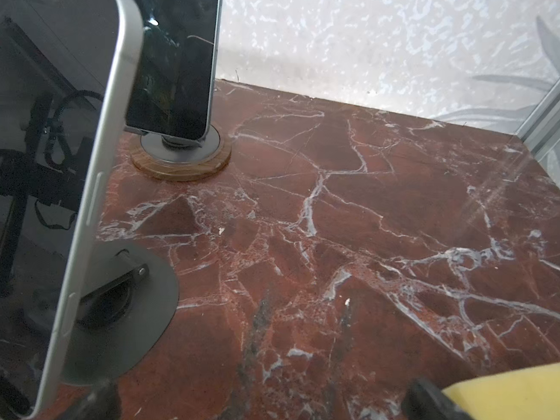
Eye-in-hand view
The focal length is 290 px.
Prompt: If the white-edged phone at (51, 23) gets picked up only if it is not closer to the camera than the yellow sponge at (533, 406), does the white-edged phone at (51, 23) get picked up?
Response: no

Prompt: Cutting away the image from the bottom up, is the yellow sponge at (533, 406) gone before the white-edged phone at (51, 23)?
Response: yes

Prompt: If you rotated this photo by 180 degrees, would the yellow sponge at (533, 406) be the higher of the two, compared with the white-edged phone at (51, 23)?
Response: yes

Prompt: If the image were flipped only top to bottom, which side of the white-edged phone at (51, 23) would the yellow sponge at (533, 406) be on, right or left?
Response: right

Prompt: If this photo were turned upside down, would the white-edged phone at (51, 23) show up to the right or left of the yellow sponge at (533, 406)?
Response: right

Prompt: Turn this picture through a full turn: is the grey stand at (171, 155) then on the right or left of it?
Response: left

